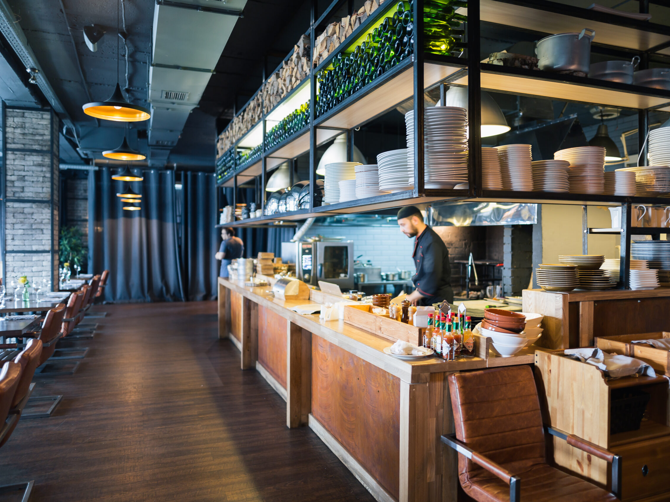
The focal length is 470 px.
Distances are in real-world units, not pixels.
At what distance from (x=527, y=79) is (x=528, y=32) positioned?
58.4 inches

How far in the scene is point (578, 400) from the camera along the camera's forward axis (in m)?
2.05

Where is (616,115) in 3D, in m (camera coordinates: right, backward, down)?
(3.51, -5.68, -1.69)

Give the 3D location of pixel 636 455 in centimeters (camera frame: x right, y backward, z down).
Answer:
(136, -206, 93)

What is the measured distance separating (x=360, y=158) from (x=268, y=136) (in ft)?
4.83

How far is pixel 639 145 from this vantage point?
3.08 m

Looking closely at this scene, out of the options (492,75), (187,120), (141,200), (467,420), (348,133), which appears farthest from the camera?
(141,200)

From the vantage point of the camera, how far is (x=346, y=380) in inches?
122

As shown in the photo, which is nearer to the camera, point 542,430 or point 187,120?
point 542,430

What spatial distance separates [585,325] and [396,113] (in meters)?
5.09

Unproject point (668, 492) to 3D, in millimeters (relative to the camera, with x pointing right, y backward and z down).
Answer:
(1583, -2155, 1146)

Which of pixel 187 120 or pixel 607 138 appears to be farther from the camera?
pixel 187 120

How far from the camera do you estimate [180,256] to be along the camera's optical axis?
1205cm

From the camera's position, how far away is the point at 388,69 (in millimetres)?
2622

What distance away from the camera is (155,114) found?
6.76 metres

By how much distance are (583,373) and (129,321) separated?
8.41 meters

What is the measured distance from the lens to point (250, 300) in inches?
222

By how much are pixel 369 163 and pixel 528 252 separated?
337 centimetres

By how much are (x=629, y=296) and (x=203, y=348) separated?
5.41 metres

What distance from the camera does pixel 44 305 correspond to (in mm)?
5380

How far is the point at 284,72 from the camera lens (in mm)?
4627

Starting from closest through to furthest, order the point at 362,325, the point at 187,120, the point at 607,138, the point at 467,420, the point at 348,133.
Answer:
1. the point at 467,420
2. the point at 362,325
3. the point at 348,133
4. the point at 607,138
5. the point at 187,120

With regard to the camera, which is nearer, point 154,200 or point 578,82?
point 578,82
